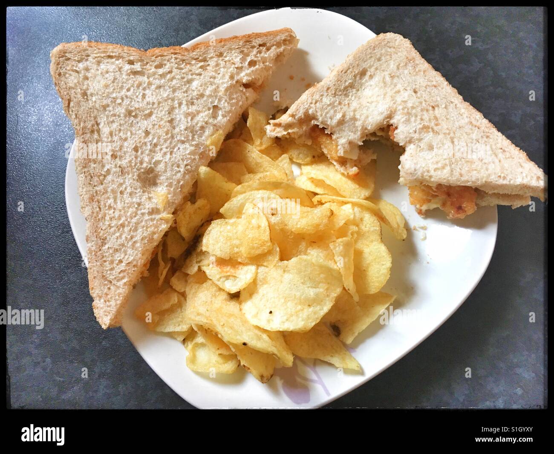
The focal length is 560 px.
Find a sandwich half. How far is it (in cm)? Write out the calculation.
Pixel: (150, 139)
Edge pixels: (92, 305), (199, 44)
Apparent span = √((199 − 92)² + (305 − 44)²) = 282 px
Physical span ≈ 14.2 cm
Depth = focal length × physical span ÷ apparent span = 560 × 14.2 ÷ 282 = 28.2 cm
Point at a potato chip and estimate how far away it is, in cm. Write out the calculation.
Pixel: (232, 320)
Edge pixels: (187, 290), (291, 361)
Apparent span = √((291 − 187)² + (361 − 290)²) = 126 px
Physical span ≈ 5.9 cm
Depth = focal length × physical span ÷ apparent span = 560 × 5.9 ÷ 126 = 26.2 cm
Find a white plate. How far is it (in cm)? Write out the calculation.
Pixel: (411, 274)
Edge pixels: (304, 404), (367, 31)
Apparent span = √((367 − 304)² + (404 − 31)²) = 378 px
Physical span ≈ 18.8 cm
Depth = focal length × physical span ÷ apparent span = 560 × 18.8 ÷ 378 = 27.9 cm
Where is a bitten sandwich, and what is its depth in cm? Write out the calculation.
Pixel: (413, 128)
Edge pixels: (313, 86), (544, 195)
Apparent span = √((544 − 313)² + (195 − 86)²) = 255 px
Physical span ≈ 12.5 cm
Depth = focal length × physical span ÷ apparent span = 560 × 12.5 ÷ 255 = 27.5 cm
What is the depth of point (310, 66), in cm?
29.8
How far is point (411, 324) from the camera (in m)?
0.275
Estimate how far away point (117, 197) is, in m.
0.279
